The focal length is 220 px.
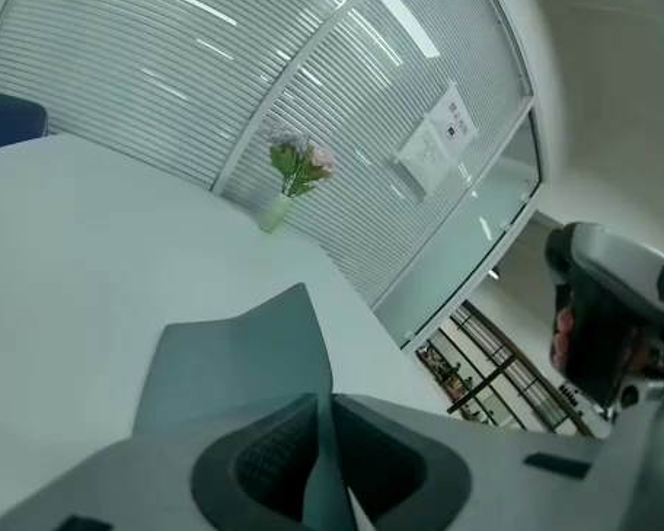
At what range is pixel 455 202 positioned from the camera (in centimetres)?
116.8

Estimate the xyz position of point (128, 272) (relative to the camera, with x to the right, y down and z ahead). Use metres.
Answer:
(-0.246, 0.004, 0.205)

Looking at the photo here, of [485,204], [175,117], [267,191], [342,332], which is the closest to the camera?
[342,332]

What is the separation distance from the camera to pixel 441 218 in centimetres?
118.9

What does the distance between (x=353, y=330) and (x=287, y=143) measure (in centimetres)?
50.5

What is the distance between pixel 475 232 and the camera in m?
1.494

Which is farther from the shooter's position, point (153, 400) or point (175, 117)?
point (175, 117)

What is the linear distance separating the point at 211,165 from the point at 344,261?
0.702 m

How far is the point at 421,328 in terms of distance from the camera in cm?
193.8

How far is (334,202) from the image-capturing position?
89.2cm

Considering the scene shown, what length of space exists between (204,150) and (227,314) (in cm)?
62.0

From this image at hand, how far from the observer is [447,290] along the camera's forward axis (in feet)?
5.823

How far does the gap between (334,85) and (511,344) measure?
215.5 centimetres

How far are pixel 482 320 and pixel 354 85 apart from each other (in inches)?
81.60

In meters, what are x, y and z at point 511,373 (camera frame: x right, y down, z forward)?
(1.540, 0.877, 1.425)

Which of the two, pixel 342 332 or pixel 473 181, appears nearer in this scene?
pixel 342 332

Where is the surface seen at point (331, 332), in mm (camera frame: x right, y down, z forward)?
(-1, 122, 383)

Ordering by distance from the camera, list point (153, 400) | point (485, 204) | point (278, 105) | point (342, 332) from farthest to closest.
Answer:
point (485, 204) → point (278, 105) → point (342, 332) → point (153, 400)

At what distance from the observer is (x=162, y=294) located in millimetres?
217

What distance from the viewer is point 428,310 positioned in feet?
6.031

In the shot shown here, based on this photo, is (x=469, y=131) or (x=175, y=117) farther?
(x=469, y=131)

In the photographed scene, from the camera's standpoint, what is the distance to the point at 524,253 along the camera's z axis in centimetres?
416.2

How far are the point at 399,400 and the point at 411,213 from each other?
953 mm
